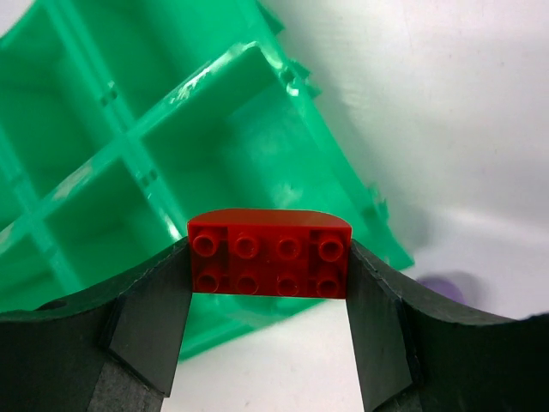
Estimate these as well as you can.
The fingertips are 13.6 centimeters off the table.
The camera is 27.0 centimeters above the table.
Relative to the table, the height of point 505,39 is 0.0 centimeters.
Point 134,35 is 2.8 centimeters above the table.
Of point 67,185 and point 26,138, point 26,138 is lower.
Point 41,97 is 2.7 centimeters above the table.
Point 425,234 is 0.0 centimeters above the table.
